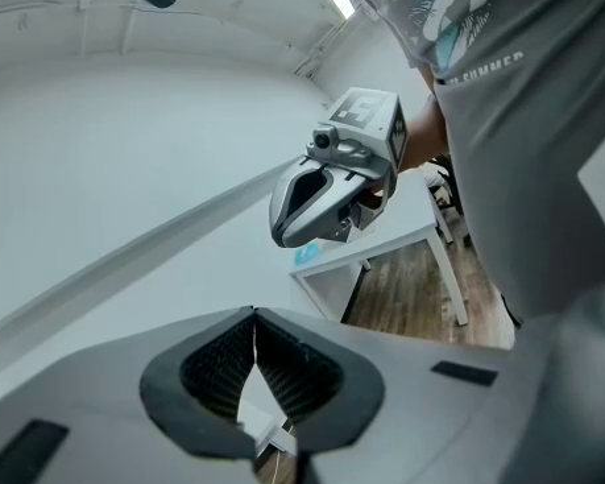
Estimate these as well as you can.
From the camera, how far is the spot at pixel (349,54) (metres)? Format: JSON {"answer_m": 2.810}
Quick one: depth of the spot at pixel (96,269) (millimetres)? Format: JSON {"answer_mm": 622}
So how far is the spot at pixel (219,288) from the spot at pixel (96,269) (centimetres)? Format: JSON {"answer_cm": 64.6}
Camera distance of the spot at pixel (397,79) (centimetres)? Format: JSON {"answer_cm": 278.3}
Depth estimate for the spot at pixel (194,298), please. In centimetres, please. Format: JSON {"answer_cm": 94.4}
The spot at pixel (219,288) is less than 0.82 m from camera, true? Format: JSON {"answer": false}
